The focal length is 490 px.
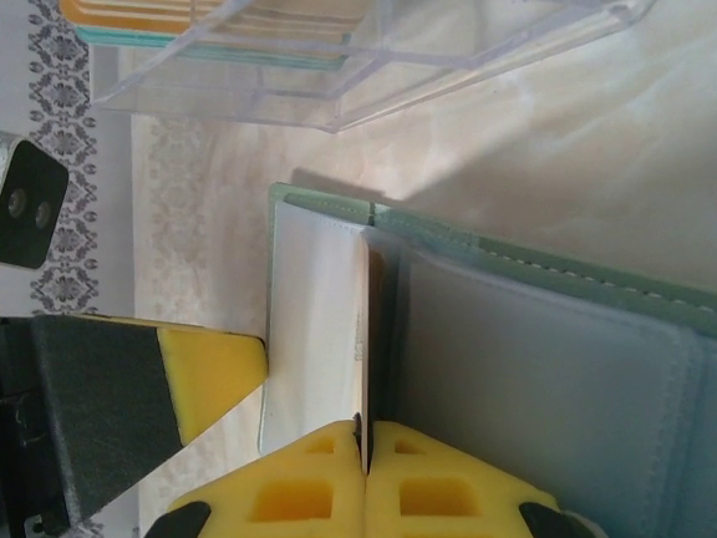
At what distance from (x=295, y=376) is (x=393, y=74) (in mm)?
104

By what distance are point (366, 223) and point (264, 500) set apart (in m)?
0.08

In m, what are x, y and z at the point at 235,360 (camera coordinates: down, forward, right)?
(0.032, 0.172, -0.043)

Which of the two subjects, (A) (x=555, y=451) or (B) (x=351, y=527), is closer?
(B) (x=351, y=527)

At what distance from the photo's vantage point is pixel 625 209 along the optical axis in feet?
0.24

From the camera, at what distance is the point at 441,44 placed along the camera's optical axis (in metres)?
0.11

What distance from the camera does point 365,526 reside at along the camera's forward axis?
5.9cm

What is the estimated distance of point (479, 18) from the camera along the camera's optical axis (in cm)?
9.6

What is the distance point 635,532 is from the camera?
68mm

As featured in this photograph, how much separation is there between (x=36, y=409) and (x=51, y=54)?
24.32 inches

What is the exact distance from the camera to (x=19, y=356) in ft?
0.46

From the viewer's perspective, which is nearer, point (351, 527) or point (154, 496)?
point (351, 527)

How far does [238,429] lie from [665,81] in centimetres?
22.3

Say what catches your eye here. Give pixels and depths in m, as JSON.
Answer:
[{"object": "spare credit cards", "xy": [202, 11], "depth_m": 0.086}]

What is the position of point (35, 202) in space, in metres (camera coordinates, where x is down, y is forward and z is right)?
(-0.024, 0.178, -0.118)

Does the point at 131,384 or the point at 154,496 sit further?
the point at 154,496

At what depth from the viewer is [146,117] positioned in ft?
1.55

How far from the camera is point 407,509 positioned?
7.1 cm
